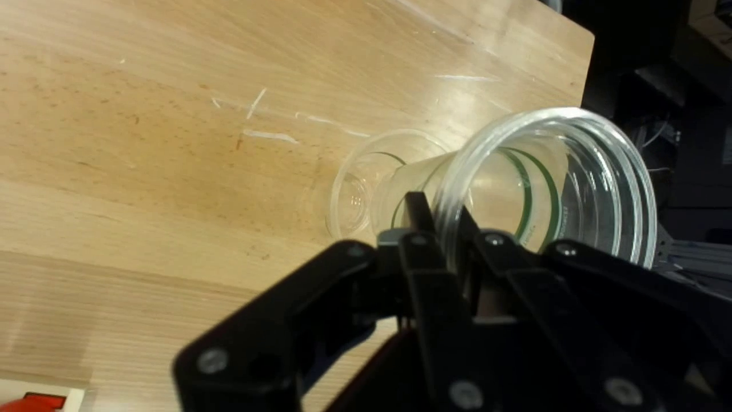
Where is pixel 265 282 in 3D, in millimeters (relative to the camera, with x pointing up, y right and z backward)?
(-57, -79, -324)

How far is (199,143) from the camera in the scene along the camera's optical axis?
0.982ft

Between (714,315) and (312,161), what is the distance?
27.7 centimetres

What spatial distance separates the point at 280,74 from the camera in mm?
321

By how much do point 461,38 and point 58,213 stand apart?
34.8cm

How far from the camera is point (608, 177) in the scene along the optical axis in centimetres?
19.8

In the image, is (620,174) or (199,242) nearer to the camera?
(620,174)

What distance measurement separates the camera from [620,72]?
1451mm

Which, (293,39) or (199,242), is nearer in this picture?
(199,242)

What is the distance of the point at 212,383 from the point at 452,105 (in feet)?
1.160

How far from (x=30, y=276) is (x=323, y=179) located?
202 millimetres

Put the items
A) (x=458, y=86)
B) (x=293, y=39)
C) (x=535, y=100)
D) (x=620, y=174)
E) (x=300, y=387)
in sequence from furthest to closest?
1. (x=535, y=100)
2. (x=458, y=86)
3. (x=293, y=39)
4. (x=620, y=174)
5. (x=300, y=387)

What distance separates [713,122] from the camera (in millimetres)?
1555

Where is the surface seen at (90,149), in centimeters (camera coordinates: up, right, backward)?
(3.8, -18.0, -27.2)

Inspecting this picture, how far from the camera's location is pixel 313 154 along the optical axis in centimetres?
33.5

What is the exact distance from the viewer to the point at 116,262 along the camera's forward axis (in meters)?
0.282

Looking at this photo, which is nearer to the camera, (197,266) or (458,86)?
(197,266)

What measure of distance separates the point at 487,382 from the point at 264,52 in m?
0.302

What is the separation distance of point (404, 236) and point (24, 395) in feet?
0.901

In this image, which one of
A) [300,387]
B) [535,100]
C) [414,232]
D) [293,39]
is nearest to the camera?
[300,387]

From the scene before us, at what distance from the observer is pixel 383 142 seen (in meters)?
0.361

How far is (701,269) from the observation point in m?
1.418

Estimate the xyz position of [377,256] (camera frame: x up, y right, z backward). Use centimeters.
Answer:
(-1.4, 0.3, -12.3)
